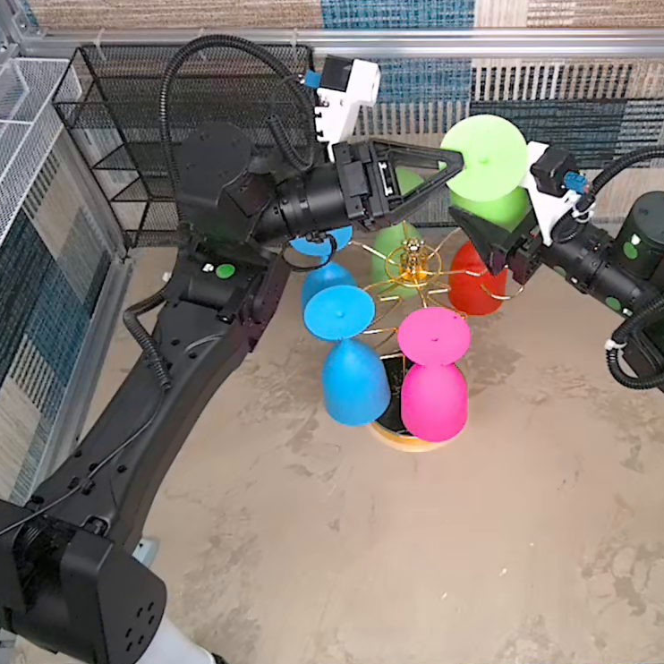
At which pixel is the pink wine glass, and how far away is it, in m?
(434, 337), 0.710 m
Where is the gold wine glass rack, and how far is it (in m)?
(409, 284), 0.777 m
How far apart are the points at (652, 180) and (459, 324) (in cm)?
65.1
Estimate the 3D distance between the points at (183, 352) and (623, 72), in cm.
81.8
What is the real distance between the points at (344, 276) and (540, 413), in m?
0.37
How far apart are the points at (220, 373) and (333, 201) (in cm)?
18.5
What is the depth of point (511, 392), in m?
1.02
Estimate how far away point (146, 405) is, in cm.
47.7
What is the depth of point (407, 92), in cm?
105.4
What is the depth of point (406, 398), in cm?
79.9
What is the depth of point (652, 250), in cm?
54.7
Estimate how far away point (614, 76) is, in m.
1.04
